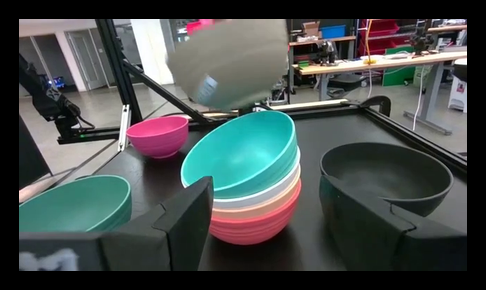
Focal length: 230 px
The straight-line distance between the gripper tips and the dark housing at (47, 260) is 84 millimeters.
